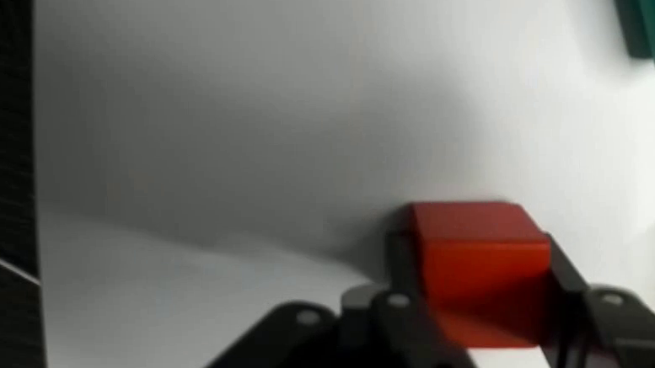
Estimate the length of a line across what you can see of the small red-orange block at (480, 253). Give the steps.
Actual size ~ 4.1 cm
Opposite edges: (480, 202), (480, 348)
Apparent size = 348 - 202 = 146 px
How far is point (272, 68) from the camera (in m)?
0.162
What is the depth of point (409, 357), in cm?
10.0
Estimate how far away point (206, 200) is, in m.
0.173
